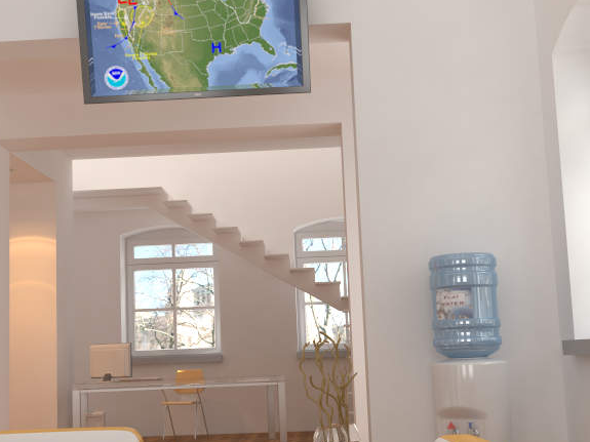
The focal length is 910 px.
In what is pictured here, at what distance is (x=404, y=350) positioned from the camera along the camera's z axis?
5.34 metres

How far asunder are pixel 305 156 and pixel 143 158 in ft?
7.10

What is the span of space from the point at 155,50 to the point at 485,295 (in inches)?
95.7

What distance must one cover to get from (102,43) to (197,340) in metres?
8.83

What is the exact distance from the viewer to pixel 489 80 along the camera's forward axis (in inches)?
219

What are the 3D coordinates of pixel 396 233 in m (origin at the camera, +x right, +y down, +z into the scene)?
(0.60, 0.07, 5.44)

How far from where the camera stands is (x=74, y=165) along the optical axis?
478 inches

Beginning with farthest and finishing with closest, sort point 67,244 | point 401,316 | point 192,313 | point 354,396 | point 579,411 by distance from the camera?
point 192,313 → point 67,244 → point 354,396 → point 401,316 → point 579,411

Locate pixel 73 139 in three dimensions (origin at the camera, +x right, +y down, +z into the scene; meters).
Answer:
(-2.02, -0.74, 8.27)

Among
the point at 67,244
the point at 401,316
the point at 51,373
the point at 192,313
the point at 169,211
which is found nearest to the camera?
the point at 401,316

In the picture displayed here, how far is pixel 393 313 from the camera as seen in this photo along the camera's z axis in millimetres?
5375

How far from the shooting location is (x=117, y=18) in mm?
5491

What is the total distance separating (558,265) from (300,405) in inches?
268

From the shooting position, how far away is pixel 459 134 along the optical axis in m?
5.52

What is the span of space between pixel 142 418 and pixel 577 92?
26.3ft

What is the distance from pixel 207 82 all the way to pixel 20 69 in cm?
264

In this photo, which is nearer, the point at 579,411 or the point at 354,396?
the point at 579,411

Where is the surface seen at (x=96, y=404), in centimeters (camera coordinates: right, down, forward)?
(-256, 237, 1167)

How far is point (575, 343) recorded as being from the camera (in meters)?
4.78

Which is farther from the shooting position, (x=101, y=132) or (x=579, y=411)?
(x=101, y=132)

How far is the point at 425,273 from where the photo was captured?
5.41 m

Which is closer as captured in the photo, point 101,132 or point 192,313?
point 101,132

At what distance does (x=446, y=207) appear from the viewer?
5456 millimetres
